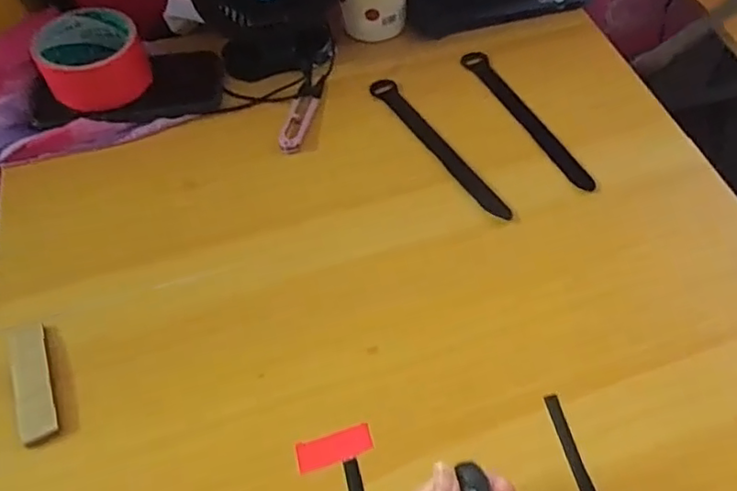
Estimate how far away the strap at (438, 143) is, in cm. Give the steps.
Endpoints: (374, 81), (511, 220)
True size ≈ 17.6 cm
Size in the image = √((511 - 374)² + (220 - 81)²) = 195 px
Focal length ≈ 580 px
Distance = focal length · true size / size in the image = 580 · 17.6 / 195 = 52.3 cm
